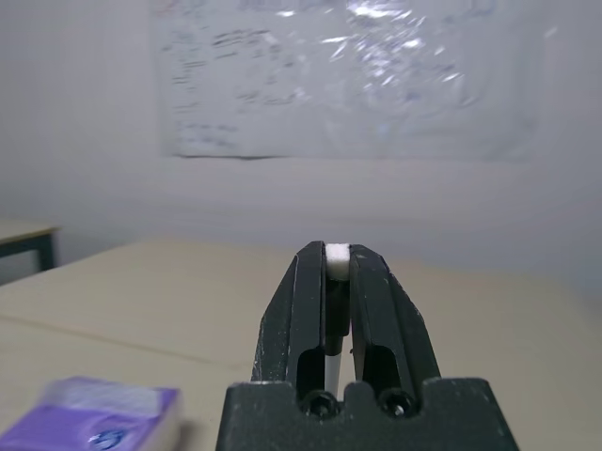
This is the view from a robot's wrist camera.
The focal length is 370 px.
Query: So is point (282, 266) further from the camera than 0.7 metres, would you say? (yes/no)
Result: yes
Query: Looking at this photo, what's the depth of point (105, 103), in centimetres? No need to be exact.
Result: 159 centimetres
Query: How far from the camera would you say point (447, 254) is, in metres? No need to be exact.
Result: 1.27 metres
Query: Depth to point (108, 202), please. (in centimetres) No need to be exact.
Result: 170 centimetres
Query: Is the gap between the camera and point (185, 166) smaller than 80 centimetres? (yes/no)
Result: no
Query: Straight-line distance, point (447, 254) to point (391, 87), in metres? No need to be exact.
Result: 0.59 metres
